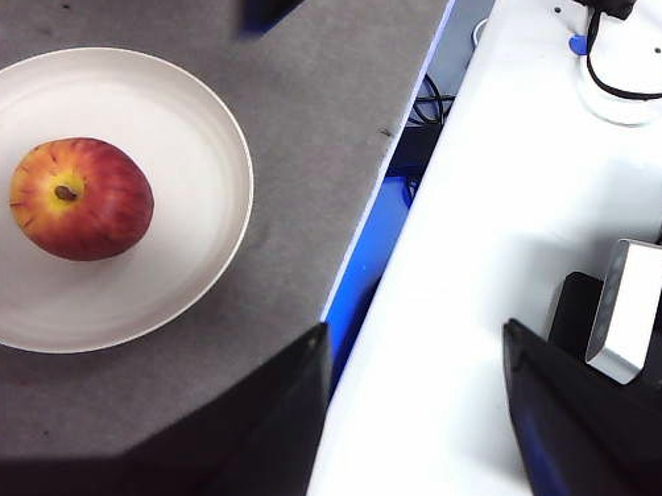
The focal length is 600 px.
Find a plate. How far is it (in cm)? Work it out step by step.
Position in the image: (127, 99)
Edges: (119, 49), (119, 343)
Span in pixels = 343 - 49 = 294 px
Real span ~ 19.4 cm
Depth = focal length * real span / span in pixels = 600 * 19.4 / 294 = 39.6 cm
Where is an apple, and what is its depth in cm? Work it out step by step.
Position in the image: (81, 198)
Edges: (81, 137), (81, 260)
Span in pixels = 260 - 137 = 123 px
Real span ~ 7.1 cm
Depth = focal length * real span / span in pixels = 600 * 7.1 / 123 = 34.6 cm
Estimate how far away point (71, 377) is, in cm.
35.7
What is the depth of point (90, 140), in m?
0.354
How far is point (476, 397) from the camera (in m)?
0.405
